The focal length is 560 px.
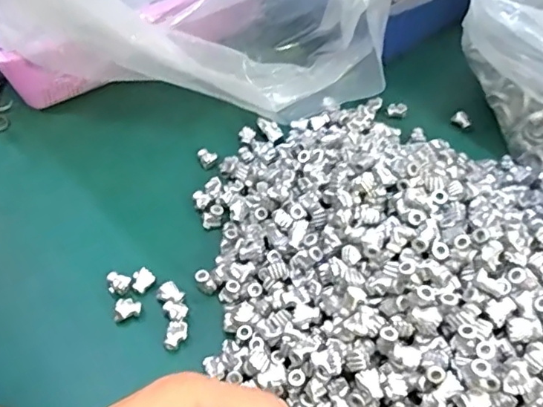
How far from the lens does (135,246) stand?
0.412 m

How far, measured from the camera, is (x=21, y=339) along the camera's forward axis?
1.193 ft

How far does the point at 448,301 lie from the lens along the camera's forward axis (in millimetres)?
323

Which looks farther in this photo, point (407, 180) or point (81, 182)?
point (81, 182)

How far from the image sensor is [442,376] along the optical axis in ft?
1.002

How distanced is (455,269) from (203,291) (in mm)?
165

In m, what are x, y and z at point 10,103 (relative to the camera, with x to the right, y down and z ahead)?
(-0.236, -0.090, 0.503)

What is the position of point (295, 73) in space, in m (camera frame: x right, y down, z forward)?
(0.022, -0.121, 0.524)

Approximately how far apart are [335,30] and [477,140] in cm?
16.1

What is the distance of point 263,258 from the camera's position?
387 mm

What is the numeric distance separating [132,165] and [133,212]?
50mm

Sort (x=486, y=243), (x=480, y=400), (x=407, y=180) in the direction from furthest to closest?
(x=407, y=180), (x=486, y=243), (x=480, y=400)

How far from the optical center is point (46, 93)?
48.4 centimetres

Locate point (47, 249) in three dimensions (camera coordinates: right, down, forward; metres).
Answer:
(-0.161, 0.033, 0.400)

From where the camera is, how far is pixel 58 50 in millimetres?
437

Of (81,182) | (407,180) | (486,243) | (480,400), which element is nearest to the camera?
(480,400)

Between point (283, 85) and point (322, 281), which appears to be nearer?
point (322, 281)

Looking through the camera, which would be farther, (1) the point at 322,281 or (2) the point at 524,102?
(2) the point at 524,102

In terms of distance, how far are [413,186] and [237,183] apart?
0.456 ft

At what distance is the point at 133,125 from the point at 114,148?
0.032m

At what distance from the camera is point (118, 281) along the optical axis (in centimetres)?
38.4

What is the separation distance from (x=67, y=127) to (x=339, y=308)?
0.301 meters

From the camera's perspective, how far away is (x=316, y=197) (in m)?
0.396
